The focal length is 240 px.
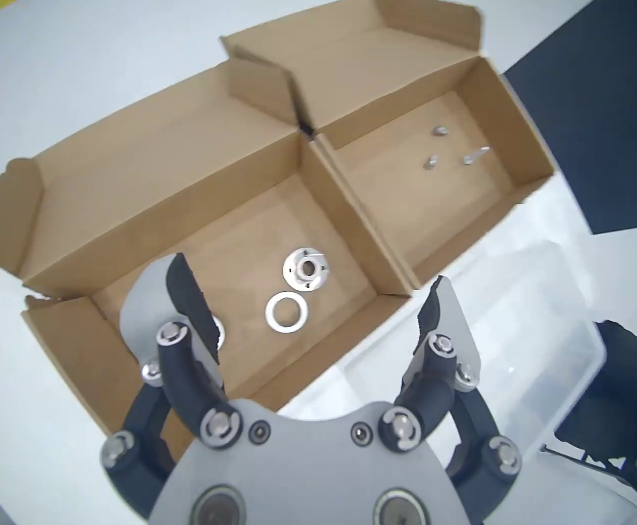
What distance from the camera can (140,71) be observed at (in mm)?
424

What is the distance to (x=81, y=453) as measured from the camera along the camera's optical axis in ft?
0.77

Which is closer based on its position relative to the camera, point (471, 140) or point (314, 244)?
point (314, 244)

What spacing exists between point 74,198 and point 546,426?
63.9 centimetres

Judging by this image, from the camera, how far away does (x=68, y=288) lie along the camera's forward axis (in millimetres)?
223

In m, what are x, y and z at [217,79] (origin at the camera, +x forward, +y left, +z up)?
(0.373, 0.162, 0.296)

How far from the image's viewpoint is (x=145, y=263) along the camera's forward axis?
10.57 inches

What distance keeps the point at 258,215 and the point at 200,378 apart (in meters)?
0.26

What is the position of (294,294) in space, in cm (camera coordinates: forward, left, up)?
(29.4, 2.9, -3.9)

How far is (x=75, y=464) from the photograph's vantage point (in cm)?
22.9

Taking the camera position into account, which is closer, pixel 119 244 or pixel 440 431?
pixel 119 244

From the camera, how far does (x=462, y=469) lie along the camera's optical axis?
0.07m

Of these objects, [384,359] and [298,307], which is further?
[384,359]

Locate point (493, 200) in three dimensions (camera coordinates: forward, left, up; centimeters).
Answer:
(39.9, -29.1, 10.4)

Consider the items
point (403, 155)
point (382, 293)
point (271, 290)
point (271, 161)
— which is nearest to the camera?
point (271, 161)

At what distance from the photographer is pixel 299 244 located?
12.38 inches

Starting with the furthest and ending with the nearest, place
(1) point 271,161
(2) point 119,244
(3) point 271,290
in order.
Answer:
(3) point 271,290
(1) point 271,161
(2) point 119,244

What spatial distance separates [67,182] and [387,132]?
0.46 m

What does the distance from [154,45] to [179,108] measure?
24.4cm

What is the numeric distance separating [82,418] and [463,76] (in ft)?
2.32

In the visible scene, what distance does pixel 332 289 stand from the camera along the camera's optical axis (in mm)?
318

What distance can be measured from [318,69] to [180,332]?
0.40 m

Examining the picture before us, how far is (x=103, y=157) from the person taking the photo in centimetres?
32.0
